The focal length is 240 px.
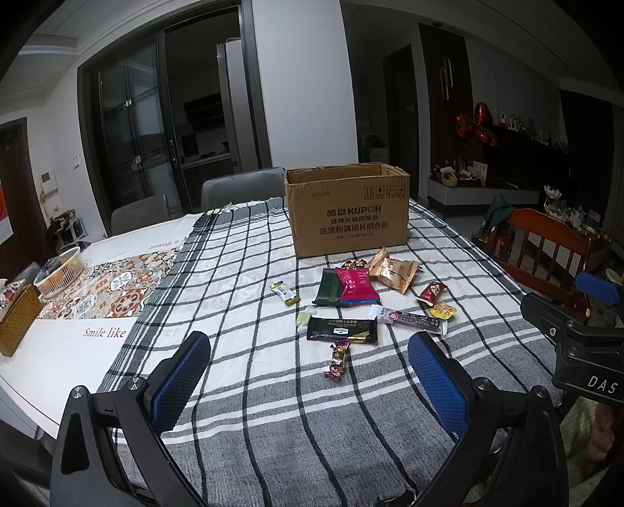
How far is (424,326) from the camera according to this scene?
0.28m

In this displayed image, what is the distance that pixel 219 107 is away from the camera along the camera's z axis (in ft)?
9.69

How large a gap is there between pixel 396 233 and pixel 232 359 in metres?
0.38

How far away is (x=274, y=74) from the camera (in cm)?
121.8

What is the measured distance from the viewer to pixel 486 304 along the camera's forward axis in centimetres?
30.1

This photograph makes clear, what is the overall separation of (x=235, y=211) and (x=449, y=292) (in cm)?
71.2

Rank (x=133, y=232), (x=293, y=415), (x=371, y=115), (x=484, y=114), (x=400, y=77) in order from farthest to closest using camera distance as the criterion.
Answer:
(x=371, y=115)
(x=400, y=77)
(x=484, y=114)
(x=133, y=232)
(x=293, y=415)

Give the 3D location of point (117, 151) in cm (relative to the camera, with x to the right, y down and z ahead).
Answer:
(-157.8, -86.3, 134.2)

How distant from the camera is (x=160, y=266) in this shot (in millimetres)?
521

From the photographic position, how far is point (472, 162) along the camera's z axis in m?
2.23

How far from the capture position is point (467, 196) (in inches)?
84.33

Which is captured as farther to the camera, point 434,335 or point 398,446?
point 434,335

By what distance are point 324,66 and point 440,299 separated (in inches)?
62.11

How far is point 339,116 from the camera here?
140.8 centimetres

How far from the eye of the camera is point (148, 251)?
617 millimetres

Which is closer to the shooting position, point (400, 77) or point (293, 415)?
point (293, 415)

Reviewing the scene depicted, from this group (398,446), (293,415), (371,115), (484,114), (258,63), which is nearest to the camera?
(398,446)

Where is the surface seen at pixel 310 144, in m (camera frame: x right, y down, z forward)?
(-0.009, -0.729, 1.487)

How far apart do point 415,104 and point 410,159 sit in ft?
2.55

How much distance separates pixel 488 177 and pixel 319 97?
7.403ft

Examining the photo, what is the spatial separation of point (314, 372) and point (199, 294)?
0.876 ft

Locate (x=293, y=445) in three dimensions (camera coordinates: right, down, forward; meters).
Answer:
(-0.017, 0.183, 0.176)

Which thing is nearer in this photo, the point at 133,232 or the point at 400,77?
the point at 133,232
